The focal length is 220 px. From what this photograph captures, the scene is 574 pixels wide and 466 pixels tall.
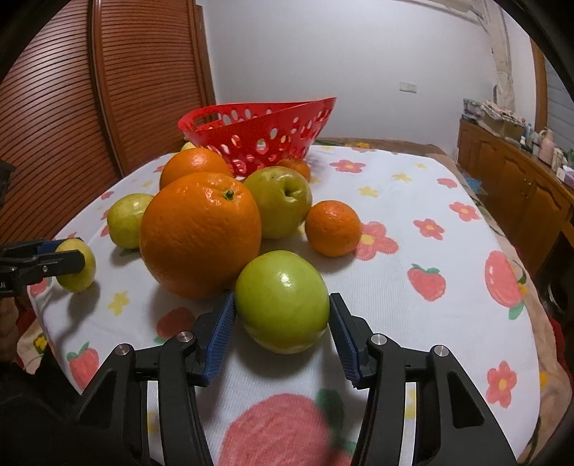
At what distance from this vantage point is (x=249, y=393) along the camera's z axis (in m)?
0.10

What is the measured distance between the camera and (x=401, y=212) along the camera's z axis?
211 millimetres

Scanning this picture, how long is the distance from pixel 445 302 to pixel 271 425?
5.52 inches

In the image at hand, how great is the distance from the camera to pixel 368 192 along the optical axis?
24.8cm

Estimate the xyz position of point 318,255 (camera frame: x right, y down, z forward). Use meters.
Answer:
(0.029, 0.015, 0.176)

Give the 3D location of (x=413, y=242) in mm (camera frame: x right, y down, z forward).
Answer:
(120, 5, 174)

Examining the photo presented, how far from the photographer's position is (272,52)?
1.53 meters

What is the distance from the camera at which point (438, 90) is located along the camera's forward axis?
4.239 ft

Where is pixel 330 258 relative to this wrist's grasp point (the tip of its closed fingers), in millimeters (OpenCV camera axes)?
(38, -20, 43)

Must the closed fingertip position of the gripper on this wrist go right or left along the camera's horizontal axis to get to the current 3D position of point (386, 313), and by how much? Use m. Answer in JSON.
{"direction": "right", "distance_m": 0.068}

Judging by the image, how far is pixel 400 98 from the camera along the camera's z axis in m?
1.51

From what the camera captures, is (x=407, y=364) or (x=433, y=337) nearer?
(x=407, y=364)

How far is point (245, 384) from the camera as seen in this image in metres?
0.10

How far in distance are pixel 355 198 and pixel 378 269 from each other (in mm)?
107

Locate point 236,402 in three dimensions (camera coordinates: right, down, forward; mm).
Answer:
(-24, 90, 94)

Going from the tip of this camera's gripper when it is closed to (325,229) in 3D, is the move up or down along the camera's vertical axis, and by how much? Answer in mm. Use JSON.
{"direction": "up", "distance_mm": 42}

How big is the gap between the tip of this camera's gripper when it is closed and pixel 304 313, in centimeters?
3.7

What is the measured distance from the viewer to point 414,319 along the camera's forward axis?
0.12 m

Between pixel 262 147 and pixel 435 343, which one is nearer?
pixel 435 343

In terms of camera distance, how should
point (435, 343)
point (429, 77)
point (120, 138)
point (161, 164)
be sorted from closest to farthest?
1. point (435, 343)
2. point (161, 164)
3. point (120, 138)
4. point (429, 77)

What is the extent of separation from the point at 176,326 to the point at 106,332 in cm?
7.2

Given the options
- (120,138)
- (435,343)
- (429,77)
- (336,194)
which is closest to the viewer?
(435,343)

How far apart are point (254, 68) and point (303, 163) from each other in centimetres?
214.0

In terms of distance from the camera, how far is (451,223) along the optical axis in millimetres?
188

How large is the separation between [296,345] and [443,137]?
238.7 centimetres

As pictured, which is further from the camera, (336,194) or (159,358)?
(336,194)
